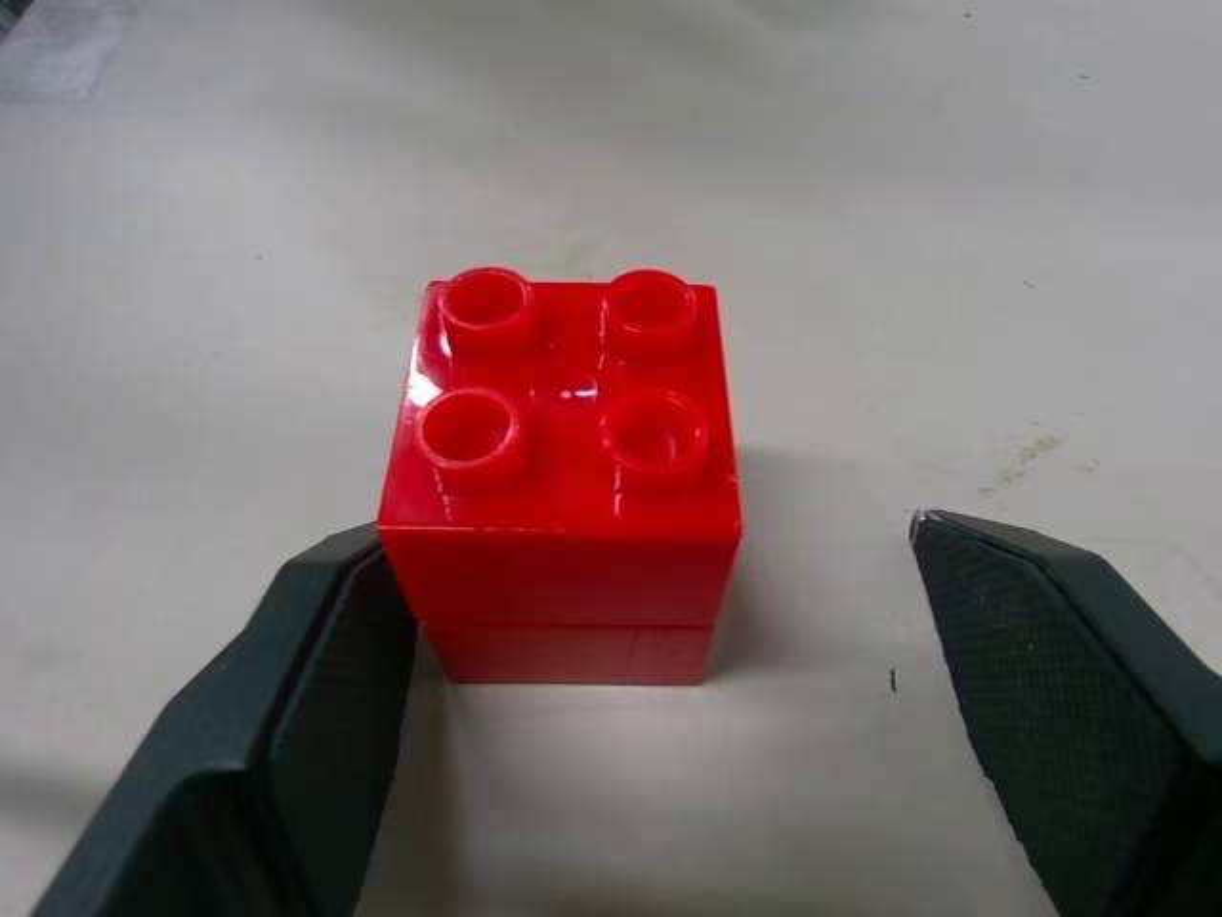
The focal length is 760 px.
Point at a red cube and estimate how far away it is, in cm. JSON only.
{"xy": [562, 516], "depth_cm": 7.1}
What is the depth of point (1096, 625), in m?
0.07
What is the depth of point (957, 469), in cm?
11.3
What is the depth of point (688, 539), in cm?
7.0
